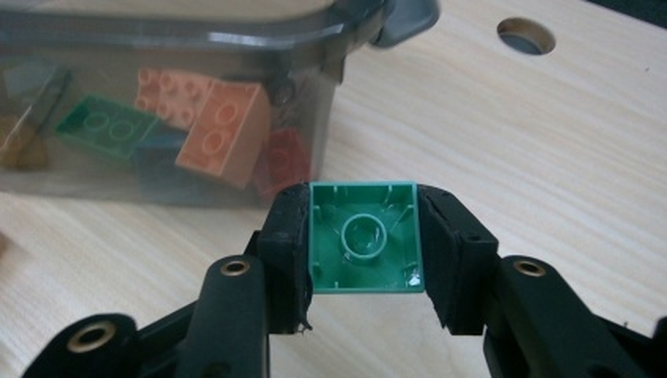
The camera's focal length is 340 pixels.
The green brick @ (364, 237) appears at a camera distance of 9.7 cm.
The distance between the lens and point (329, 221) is 9.9 cm.
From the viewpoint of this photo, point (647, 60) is 28.4 cm away.
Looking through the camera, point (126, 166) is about 19.0 cm away.
